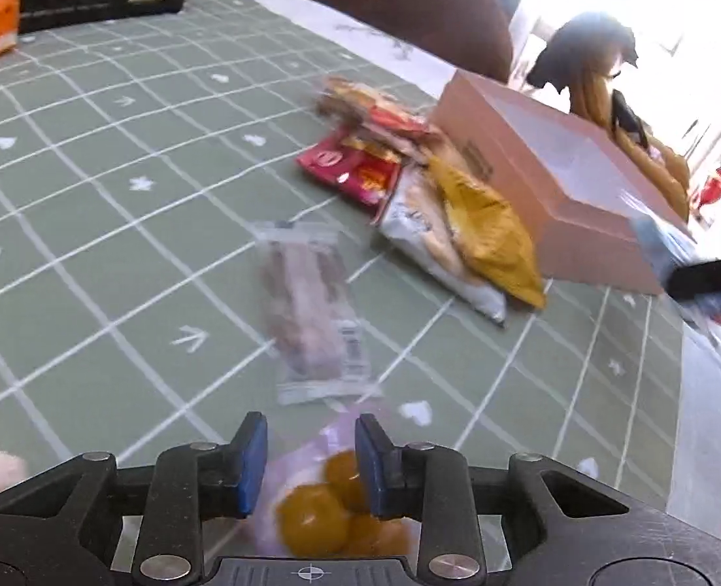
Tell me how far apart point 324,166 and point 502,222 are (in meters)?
0.118

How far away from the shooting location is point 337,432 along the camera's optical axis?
0.197 meters

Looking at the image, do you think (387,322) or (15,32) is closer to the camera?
(387,322)

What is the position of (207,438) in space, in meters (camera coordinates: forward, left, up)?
(0.174, 0.058, -0.056)

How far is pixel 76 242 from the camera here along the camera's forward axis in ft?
0.690

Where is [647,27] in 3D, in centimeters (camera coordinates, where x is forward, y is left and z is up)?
(364.2, -286.6, 256.6)

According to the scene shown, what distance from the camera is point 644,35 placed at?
3690mm

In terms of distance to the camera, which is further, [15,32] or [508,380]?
[15,32]

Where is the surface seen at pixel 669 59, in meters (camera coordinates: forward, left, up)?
(3.654, -3.053, 2.242)

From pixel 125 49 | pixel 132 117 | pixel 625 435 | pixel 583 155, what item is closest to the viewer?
pixel 625 435

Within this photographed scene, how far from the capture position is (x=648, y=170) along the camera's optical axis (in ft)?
5.504

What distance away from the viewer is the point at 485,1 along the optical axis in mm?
960

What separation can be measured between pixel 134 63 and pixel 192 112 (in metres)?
0.098

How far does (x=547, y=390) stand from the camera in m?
0.262

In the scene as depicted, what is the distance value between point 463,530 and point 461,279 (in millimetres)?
211

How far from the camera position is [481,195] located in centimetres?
28.4

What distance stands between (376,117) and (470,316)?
0.158 meters

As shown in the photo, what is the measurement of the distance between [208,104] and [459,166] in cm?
19.7

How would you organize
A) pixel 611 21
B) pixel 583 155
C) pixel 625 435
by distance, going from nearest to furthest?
pixel 625 435 < pixel 583 155 < pixel 611 21

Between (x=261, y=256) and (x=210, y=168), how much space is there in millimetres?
80

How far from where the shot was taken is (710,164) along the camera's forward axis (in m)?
3.567

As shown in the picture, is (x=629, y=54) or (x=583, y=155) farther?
(x=629, y=54)

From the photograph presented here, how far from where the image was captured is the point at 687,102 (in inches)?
145.57
